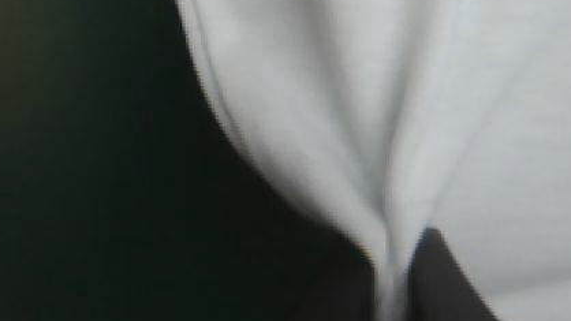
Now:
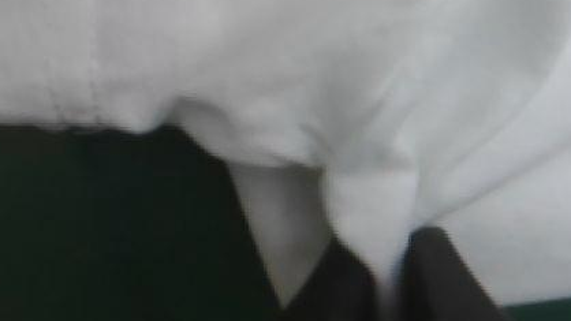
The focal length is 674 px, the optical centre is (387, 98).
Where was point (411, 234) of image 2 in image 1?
moved
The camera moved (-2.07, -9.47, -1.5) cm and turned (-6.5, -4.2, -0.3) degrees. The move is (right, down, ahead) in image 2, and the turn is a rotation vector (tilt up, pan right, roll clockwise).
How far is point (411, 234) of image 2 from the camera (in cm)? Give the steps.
Match in image 1: it moved, so can't triangulate
Depth by eye ≈ 11.2 cm
